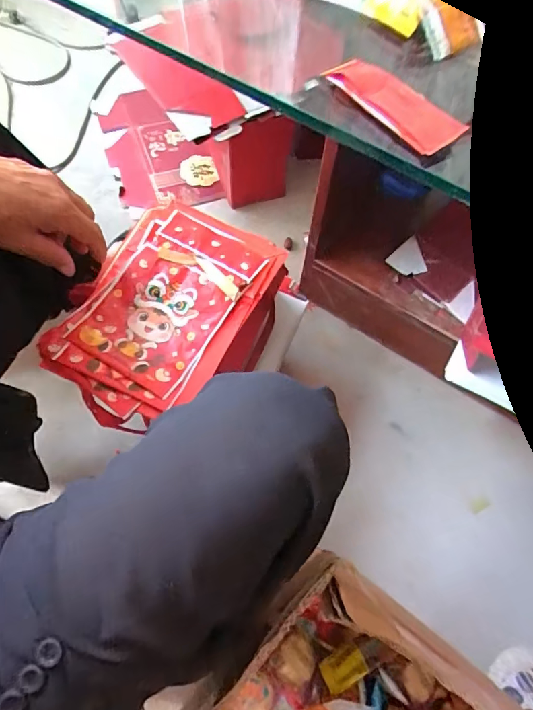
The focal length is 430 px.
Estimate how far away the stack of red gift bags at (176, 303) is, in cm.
54.2
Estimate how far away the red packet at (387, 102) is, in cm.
29.9
